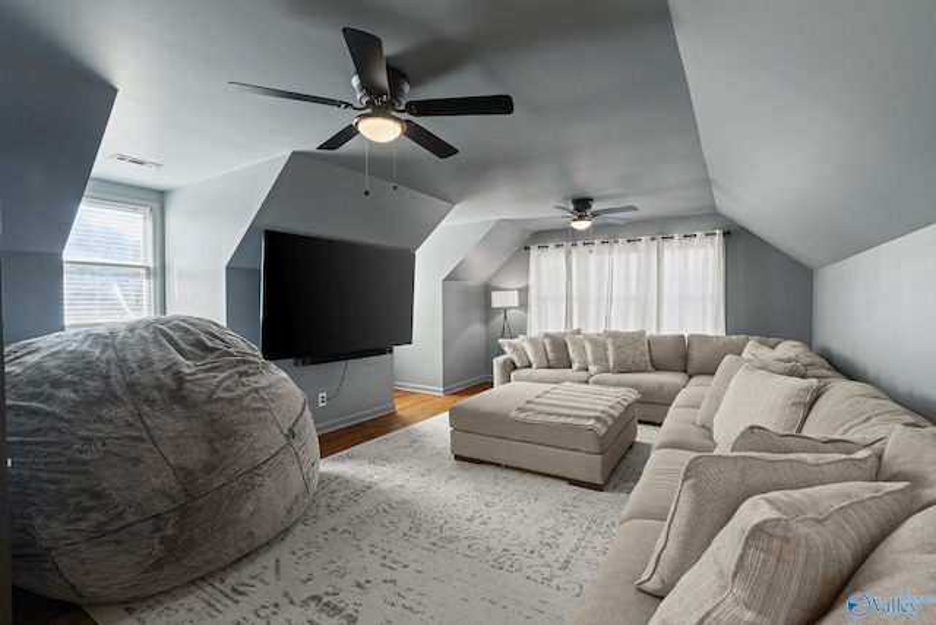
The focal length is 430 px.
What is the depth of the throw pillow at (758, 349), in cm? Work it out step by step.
Opposite edges: (742, 351), (774, 351)
Real size: about 29.3 cm
Size in pixels = 774 - 742 = 32 px
Distance = focal length * real size / size in pixels = 430 * 29.3 / 32 = 393.7 cm
